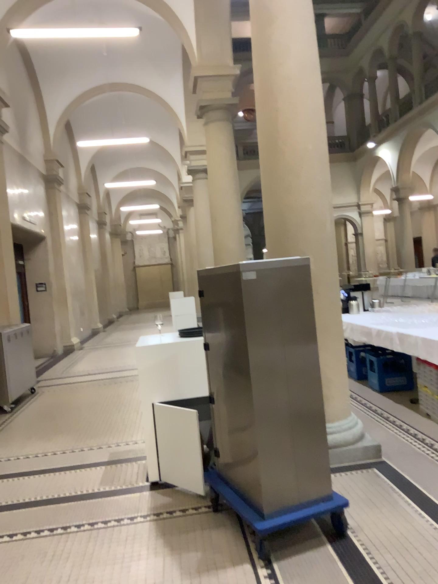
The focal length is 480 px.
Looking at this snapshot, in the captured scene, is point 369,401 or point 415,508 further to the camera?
point 369,401

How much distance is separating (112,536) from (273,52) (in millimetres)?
3408

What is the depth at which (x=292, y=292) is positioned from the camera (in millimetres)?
2510

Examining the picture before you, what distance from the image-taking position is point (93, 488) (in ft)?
11.4

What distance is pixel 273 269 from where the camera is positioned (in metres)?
2.48

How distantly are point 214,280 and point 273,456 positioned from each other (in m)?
0.98

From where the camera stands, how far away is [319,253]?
11.8ft

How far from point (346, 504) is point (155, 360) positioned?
1534 mm

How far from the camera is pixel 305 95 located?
3.54 m

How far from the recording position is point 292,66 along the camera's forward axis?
354cm

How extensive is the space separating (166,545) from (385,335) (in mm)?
3102

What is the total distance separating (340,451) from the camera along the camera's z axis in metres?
3.48

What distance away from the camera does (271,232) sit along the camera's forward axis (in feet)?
11.8

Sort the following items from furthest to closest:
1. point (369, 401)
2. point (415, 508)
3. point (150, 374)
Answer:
point (369, 401) > point (150, 374) > point (415, 508)

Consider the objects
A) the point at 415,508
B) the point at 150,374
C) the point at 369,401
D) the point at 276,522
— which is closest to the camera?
the point at 276,522

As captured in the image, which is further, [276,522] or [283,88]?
[283,88]

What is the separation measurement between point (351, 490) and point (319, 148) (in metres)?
2.37

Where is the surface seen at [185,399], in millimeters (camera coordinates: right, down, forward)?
(-240, 745, 3295)

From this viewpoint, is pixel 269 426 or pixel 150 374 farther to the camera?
pixel 150 374

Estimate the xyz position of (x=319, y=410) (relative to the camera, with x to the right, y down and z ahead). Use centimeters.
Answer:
(54, 65, 259)

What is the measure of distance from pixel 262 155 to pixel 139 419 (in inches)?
114

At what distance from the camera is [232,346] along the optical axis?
258cm

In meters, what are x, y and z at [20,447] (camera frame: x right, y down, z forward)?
(-1.93, 1.52, 4.66)
